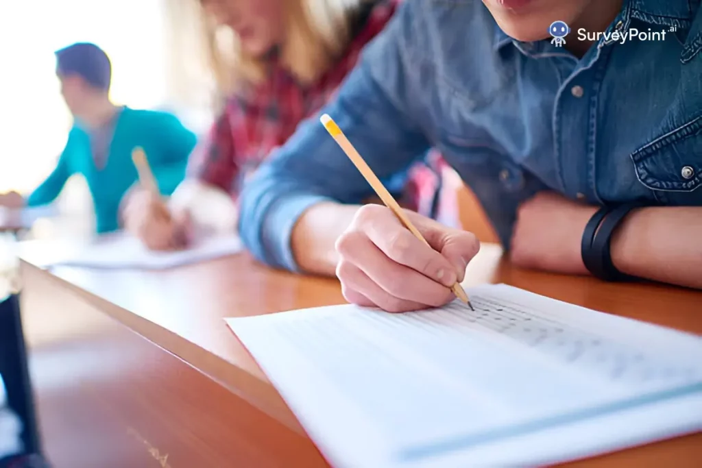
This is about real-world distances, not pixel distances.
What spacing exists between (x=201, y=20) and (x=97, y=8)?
767mm

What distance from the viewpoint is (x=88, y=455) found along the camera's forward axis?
623 millimetres

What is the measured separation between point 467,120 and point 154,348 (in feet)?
1.19

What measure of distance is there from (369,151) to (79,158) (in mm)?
948

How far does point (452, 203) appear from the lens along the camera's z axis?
89cm

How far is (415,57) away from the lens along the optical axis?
0.61 meters

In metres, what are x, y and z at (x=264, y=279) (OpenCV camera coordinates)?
(-0.09, 0.04, 0.56)

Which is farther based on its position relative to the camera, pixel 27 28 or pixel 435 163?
pixel 27 28

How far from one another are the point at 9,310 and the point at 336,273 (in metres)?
0.78

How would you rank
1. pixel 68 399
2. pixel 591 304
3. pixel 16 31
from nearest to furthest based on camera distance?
pixel 591 304, pixel 68 399, pixel 16 31

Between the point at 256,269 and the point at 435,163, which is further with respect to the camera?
the point at 435,163

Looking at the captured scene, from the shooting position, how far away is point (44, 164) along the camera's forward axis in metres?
1.59

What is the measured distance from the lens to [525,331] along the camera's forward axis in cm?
32

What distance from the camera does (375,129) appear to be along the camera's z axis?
68 cm

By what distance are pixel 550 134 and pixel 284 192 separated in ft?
0.93

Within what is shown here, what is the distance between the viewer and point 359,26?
95 cm

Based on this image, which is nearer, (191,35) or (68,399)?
(68,399)

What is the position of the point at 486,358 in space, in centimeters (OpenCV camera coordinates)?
(7, 6, 28)

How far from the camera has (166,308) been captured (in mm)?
460

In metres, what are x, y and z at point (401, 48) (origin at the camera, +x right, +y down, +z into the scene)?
(0.06, -0.21, 0.63)

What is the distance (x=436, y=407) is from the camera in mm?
229

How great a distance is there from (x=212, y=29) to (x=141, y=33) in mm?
695

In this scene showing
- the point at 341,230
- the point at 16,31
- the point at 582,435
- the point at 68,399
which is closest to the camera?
the point at 582,435
